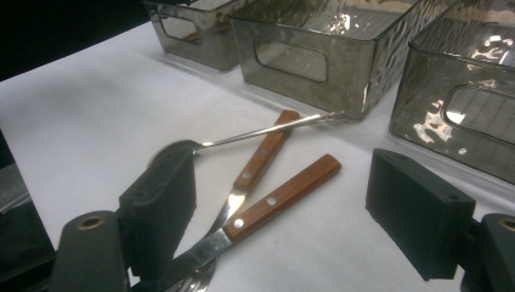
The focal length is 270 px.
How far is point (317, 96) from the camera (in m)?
0.25
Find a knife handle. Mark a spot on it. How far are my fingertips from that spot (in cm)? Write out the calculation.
Where the fingertips would meet: at (277, 161), depth ≈ 11.2 cm
Knife handle: at (245, 222), depth ≈ 17.2 cm
Ahead = object depth - fingertip depth = 17.2 - 11.2 = 6.0 cm
Right of the fingertips ≈ -1.6 cm
Down from the fingertips ≈ 4.3 cm
Distance = √(ahead² + right² + down²) = √(6.0² + (-1.6)² + 4.3²) = 7.6 cm
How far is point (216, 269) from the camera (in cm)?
16.7
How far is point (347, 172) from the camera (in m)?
0.20
